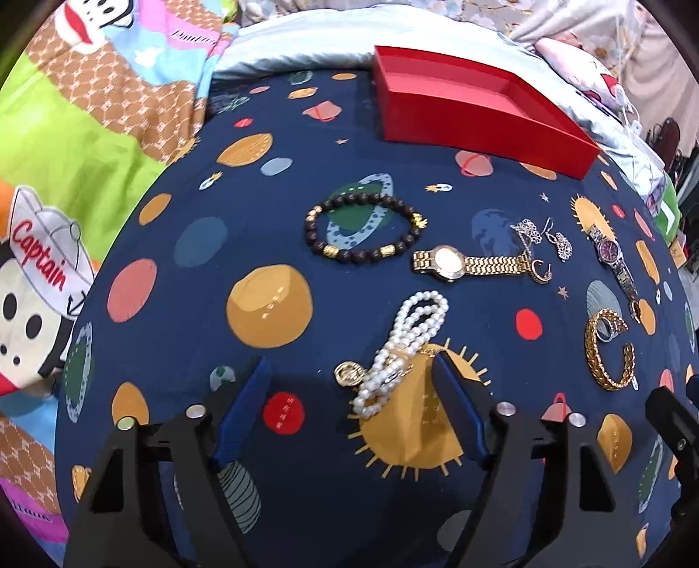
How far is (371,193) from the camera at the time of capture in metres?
0.168

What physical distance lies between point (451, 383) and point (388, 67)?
0.428m

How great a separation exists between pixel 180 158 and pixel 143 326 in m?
0.182

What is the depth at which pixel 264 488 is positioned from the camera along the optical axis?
90 mm

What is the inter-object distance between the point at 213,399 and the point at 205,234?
4.75 inches

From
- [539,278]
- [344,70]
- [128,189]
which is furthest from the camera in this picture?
[344,70]

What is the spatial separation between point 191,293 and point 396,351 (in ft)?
0.385

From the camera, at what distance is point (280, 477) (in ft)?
0.306

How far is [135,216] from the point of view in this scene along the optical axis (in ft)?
0.571

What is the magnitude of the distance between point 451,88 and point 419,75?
0.058 m

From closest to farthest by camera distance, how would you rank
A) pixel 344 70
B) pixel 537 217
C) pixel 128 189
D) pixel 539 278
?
pixel 539 278 < pixel 537 217 < pixel 128 189 < pixel 344 70

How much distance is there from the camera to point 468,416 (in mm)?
72

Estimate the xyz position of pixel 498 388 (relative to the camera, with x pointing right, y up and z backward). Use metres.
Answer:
(0.075, -0.053, -0.113)

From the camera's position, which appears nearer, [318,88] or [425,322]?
[425,322]

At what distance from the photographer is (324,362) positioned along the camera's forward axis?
0.121m

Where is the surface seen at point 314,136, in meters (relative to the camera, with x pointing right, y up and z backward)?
(-0.031, 0.133, -0.215)

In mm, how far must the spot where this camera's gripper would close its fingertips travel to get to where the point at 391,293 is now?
38

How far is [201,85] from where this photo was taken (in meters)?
0.284

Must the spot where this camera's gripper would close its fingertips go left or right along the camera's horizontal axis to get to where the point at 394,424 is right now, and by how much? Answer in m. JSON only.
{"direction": "right", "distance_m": 0.020}

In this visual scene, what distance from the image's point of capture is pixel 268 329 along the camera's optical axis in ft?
0.421

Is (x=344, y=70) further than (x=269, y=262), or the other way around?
(x=344, y=70)

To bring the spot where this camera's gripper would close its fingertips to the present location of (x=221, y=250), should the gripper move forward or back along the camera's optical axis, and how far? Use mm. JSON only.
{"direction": "forward", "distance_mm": 22}

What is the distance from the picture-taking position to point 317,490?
0.299 feet

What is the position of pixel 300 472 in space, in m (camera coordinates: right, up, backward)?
(-0.022, -0.083, -0.095)

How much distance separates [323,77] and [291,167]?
249 mm

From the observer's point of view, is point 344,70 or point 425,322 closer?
point 425,322

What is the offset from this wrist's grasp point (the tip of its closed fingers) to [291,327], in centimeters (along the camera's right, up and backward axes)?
(-2.9, 1.3, 0.1)
